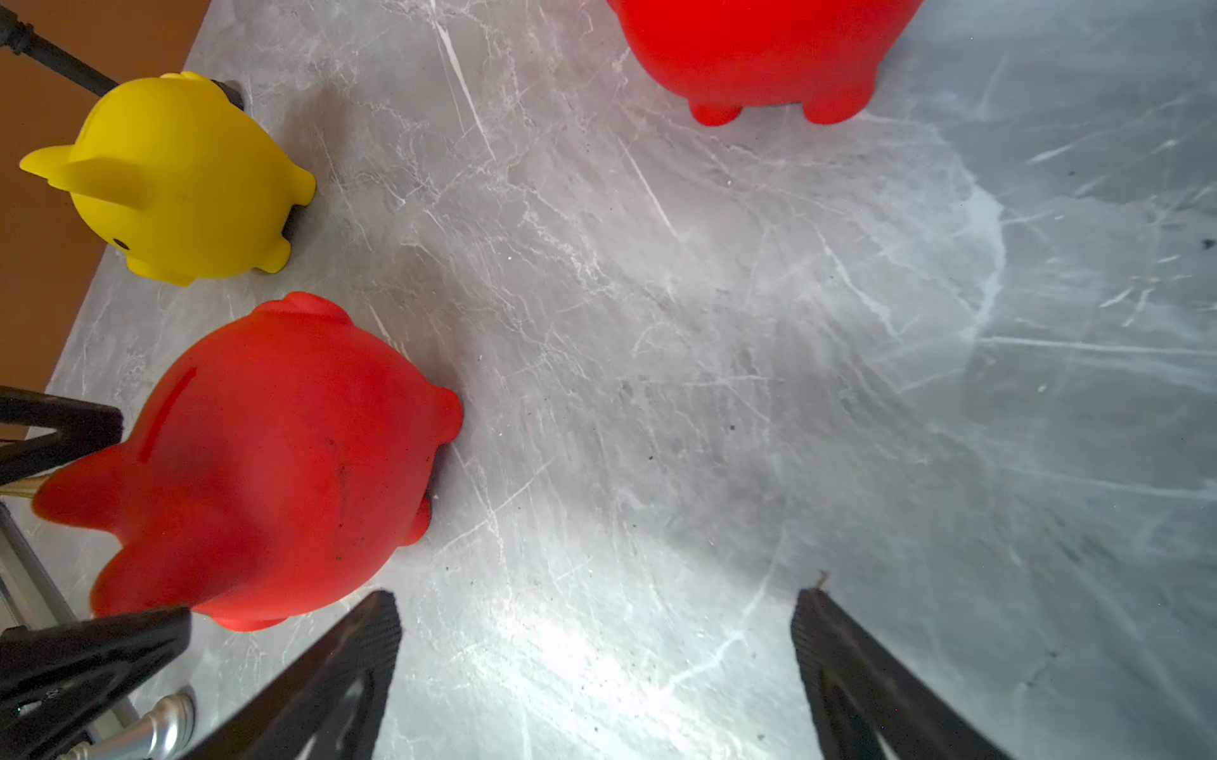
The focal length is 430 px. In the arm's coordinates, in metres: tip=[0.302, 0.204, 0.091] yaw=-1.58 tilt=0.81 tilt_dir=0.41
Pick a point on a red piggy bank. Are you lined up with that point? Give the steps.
Red piggy bank: pixel (255, 494)
Going straight down, the gripper lands at: (678, 564)
Offset right in the image ≈ -0.121 m
Offset up in the image ≈ 0.023 m
Image right, in the arm's axes = (cos(yaw), sin(yaw)) = (cos(-1.58), sin(-1.58)) = (-0.009, -1.000)
Image up, in the arm's axes = (-sin(yaw), cos(yaw)) = (1.000, -0.009)
Move = offset right × image right + offset up × image up = -0.121 × (-0.009, -1.000) + 0.023 × (1.000, -0.009) = (0.024, 0.121) m
Target = tip + move = (0.302, 0.204) + (0.024, 0.121) = (0.326, 0.325) m
Distance to move = √(0.024² + 0.121²) = 0.123 m
Lined up (within 0.02 m)? 0.123 ≥ 0.02, so no
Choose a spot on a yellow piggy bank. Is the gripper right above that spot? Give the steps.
Yellow piggy bank: pixel (184, 183)
Going straight down, the gripper lands at: (678, 564)
Offset right in the image ≈ -0.266 m
Offset up in the image ≈ 0.185 m
Image right, in the arm's axes = (cos(yaw), sin(yaw)) = (cos(-1.58), sin(-1.58)) = (-0.009, -1.000)
Image up, in the arm's axes = (-sin(yaw), cos(yaw)) = (1.000, -0.009)
Move = offset right × image right + offset up × image up = -0.266 × (-0.009, -1.000) + 0.185 × (1.000, -0.009) = (0.187, 0.264) m
Target = tip + move = (0.302, 0.204) + (0.187, 0.264) = (0.489, 0.468) m
Distance to move = √(0.187² + 0.264²) = 0.324 m
Lined up (within 0.02 m)? 0.324 ≥ 0.02, so no
